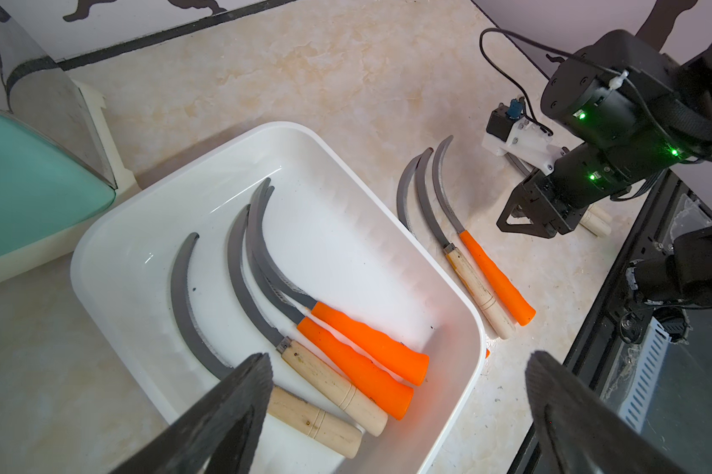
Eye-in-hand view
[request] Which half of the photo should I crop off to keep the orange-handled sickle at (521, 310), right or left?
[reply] Left
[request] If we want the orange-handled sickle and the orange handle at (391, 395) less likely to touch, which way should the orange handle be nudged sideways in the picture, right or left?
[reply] Left
